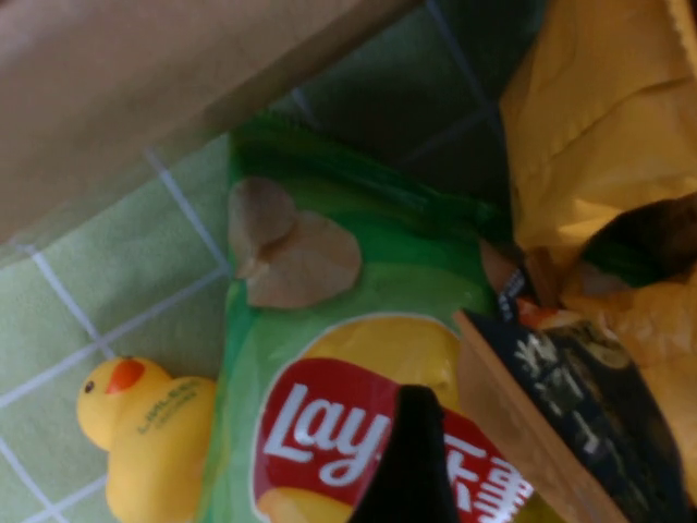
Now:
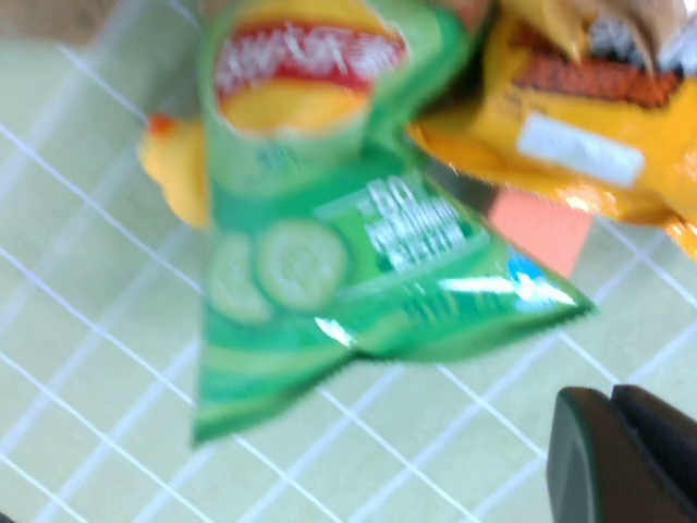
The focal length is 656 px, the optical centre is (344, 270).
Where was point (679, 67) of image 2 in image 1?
out of view
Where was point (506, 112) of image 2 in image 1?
out of view
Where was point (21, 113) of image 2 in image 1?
out of view
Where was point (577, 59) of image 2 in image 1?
out of view
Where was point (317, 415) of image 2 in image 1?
out of view
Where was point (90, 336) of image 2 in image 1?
out of view
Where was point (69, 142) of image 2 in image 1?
out of view
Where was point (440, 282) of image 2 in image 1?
out of view
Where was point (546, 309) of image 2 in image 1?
out of view
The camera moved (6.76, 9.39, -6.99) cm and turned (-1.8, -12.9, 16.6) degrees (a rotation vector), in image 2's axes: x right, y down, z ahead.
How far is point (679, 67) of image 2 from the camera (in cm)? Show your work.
In image 1: out of view, so can't triangulate
Estimated depth ≈ 19.9 cm
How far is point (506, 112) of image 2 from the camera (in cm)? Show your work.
In image 1: out of view, so can't triangulate
Estimated depth ≈ 22.3 cm
